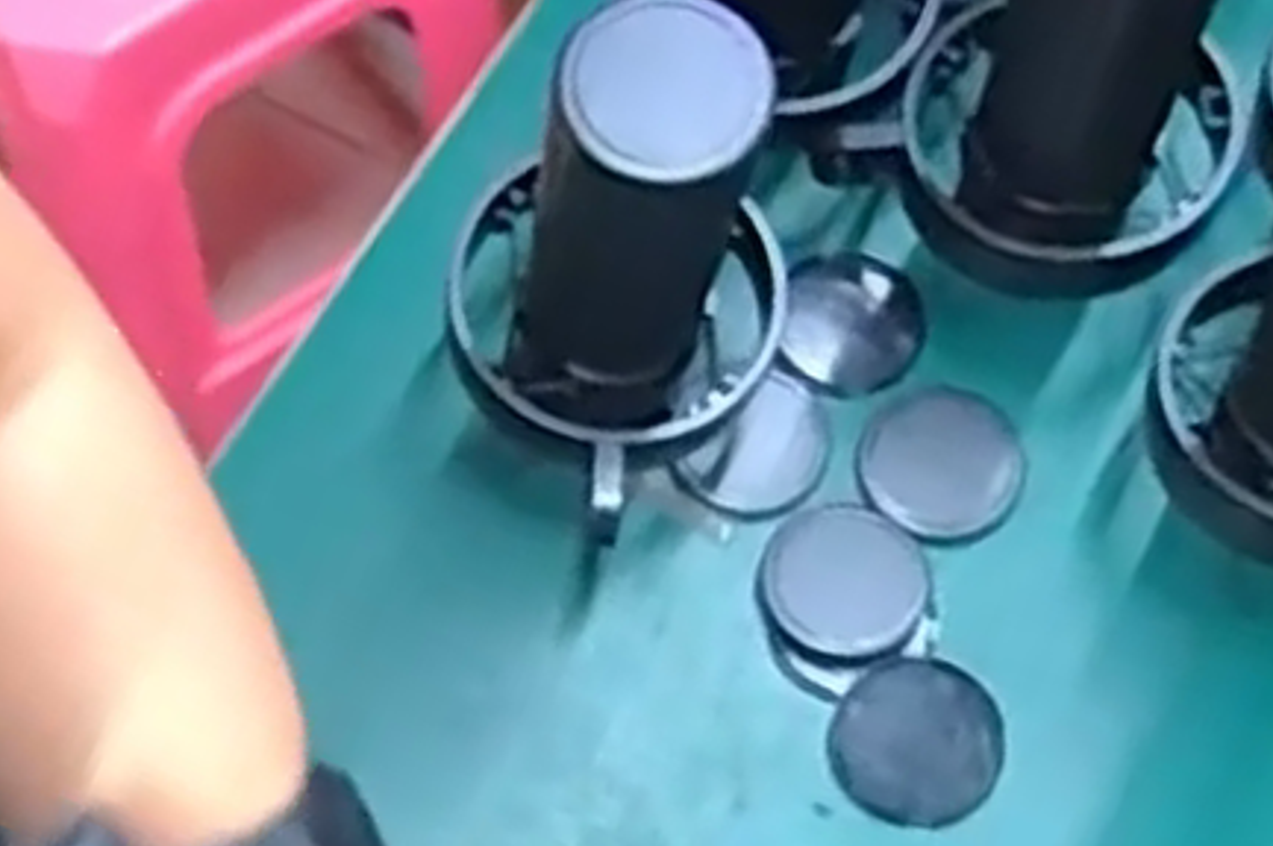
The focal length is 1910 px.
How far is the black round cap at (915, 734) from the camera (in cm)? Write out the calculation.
Edge pixels: (825, 744), (1007, 744)
Actual size ~ 5.5 cm
Size in pixels = 1007 - 825 = 182 px
Distance = focal length * actual size / size in pixels = 1910 * 5.5 / 182 = 57.7 cm
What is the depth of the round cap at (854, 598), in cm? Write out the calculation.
Edge pixels: (835, 502), (835, 696)
Actual size ~ 6.0 cm
Size in pixels = 696 - 502 = 194 px
Distance = focal length * actual size / size in pixels = 1910 * 6.0 / 194 = 59.1 cm
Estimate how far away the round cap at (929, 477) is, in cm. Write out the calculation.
Edge pixels: (853, 468), (1025, 468)
Actual size ~ 5.5 cm
Size in pixels = 1025 - 853 = 172 px
Distance = focal length * actual size / size in pixels = 1910 * 5.5 / 172 = 61.1 cm
